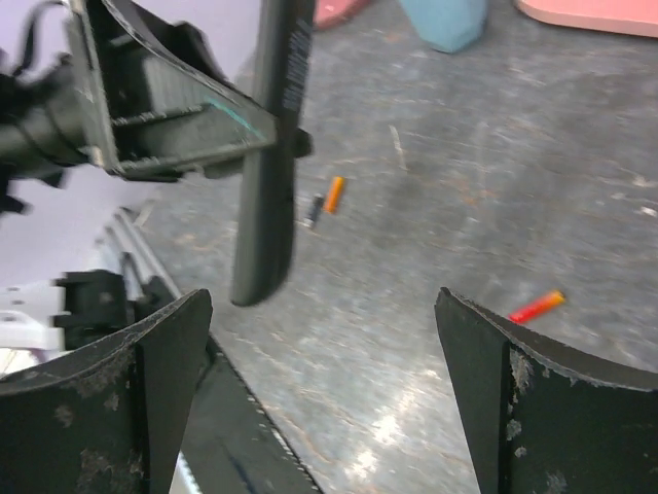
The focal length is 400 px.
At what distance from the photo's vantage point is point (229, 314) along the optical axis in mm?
500

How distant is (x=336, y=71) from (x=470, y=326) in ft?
1.626

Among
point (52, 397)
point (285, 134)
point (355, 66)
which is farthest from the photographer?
point (355, 66)

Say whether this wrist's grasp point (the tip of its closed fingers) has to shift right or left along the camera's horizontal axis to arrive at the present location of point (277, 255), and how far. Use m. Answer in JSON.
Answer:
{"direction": "left", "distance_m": 0.025}

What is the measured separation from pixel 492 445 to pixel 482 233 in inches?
11.26

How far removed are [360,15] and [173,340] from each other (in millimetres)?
561

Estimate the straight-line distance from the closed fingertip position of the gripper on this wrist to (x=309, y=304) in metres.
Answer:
0.294

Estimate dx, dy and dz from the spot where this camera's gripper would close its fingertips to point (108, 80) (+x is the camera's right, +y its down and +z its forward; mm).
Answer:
(-106, -100, 47)

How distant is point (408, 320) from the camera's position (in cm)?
37.3

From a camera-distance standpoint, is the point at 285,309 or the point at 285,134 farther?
the point at 285,309

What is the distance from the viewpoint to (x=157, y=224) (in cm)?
65.3

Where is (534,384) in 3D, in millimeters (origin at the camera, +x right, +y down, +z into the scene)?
(42, 28, 81)

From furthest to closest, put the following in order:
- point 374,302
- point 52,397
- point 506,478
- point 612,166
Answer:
point 374,302
point 612,166
point 506,478
point 52,397

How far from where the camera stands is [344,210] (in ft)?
1.490

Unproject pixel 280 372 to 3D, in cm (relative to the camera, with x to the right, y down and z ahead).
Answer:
(-5.1, 13.4, 43.2)

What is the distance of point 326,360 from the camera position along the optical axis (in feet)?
1.332

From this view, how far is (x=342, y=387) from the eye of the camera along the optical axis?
1.269ft

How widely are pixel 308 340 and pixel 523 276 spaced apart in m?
0.218

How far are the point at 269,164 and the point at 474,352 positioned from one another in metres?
0.137

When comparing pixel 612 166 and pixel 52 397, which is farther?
pixel 612 166

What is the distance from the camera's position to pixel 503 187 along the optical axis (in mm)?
364

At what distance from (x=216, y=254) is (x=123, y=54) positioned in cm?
36.8

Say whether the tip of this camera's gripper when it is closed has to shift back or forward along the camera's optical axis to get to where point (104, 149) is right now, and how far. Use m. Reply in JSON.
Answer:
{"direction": "forward", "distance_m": 0.048}

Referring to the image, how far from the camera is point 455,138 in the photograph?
1.334 feet

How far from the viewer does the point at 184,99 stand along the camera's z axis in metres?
0.200

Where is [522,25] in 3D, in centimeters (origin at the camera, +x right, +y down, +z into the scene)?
(20.0, -22.7, 40.6)
